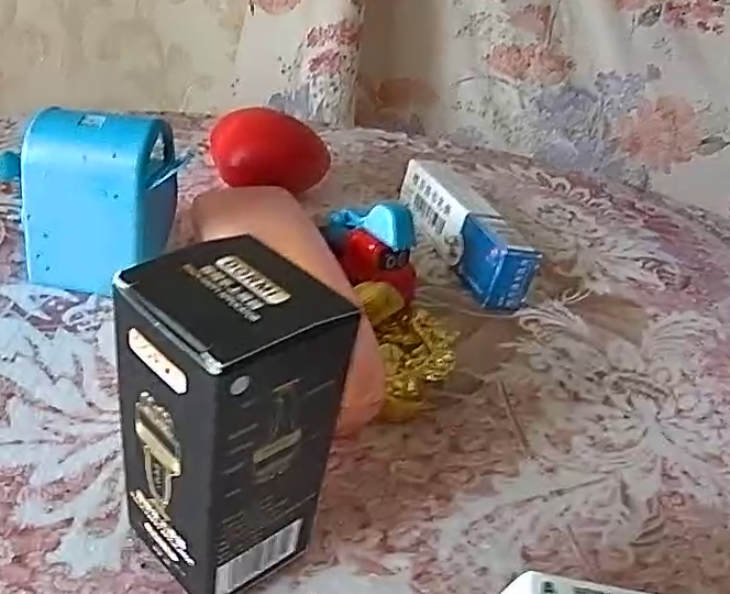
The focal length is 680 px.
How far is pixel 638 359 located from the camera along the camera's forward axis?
0.332 metres

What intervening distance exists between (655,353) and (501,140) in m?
0.512

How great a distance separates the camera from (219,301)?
0.434ft

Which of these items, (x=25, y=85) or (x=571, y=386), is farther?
(x=25, y=85)

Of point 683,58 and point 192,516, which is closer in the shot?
point 192,516

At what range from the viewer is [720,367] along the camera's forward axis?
35.1 centimetres

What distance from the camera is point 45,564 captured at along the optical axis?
0.523 ft

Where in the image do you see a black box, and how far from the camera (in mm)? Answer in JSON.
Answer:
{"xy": [230, 418], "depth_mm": 125}

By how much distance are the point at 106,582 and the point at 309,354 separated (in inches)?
3.55

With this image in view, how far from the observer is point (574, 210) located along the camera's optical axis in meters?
0.504

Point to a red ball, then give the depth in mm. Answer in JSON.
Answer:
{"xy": [266, 147], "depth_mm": 357}

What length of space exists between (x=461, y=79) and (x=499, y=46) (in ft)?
0.202

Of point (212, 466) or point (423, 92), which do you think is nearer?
point (212, 466)

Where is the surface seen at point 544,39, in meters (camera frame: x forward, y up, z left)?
(0.739, 0.311, -0.212)

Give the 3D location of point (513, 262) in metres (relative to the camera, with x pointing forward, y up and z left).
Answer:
(0.324, 0.019, -0.071)

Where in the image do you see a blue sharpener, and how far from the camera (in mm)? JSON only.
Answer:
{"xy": [90, 198], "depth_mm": 247}

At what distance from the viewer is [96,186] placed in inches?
9.63

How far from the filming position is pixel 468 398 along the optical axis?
0.267 m

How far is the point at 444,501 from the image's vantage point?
217 millimetres

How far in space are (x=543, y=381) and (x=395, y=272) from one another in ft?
0.262
